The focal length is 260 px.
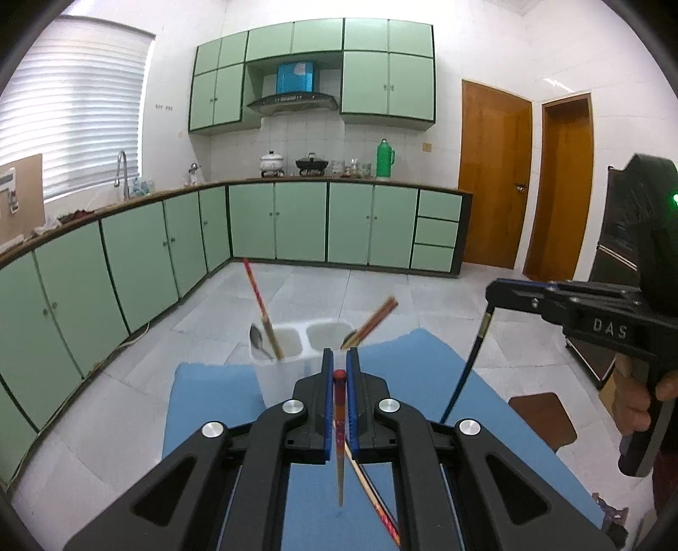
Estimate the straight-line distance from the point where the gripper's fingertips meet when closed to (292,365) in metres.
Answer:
0.202

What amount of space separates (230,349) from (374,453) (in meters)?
1.324

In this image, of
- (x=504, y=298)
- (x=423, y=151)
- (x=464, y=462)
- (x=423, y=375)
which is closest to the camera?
(x=464, y=462)

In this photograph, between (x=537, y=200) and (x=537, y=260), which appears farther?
(x=537, y=260)

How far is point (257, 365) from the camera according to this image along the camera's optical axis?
0.301m

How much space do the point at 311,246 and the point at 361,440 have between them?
2198 millimetres

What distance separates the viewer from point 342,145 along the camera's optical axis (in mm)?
2268

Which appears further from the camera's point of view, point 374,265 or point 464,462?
point 374,265

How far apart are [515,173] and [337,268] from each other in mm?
2162

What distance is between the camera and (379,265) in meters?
2.200

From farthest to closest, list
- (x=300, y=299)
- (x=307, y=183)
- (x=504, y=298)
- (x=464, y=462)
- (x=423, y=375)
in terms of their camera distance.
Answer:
(x=307, y=183) → (x=300, y=299) → (x=423, y=375) → (x=504, y=298) → (x=464, y=462)

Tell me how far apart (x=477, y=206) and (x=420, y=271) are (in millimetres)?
1035

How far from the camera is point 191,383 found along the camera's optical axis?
1.295ft

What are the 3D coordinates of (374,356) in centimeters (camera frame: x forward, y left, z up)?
(50.1, -7.0, -13.6)

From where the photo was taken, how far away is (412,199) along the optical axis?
1.912 m

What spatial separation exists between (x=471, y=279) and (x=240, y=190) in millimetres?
2235

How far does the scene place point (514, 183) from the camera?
2.145 metres

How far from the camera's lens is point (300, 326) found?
0.370 m

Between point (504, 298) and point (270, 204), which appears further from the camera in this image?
point (270, 204)

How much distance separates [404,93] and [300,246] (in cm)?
160.7

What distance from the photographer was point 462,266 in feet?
8.109

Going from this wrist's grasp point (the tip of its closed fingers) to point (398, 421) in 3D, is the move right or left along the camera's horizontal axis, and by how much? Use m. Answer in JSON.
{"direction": "right", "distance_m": 0.018}

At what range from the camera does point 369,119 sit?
189.1 cm

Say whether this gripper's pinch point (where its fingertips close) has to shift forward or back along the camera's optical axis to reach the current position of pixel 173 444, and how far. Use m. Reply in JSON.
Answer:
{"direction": "forward", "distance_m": 0.144}

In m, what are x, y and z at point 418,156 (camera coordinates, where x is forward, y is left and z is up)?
(2.217, -0.776, 1.289)

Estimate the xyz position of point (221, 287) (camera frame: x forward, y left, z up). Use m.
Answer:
(1.850, 0.900, 0.006)

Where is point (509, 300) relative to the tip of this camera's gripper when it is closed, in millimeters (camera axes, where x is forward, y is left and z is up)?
(10, -110, 27)
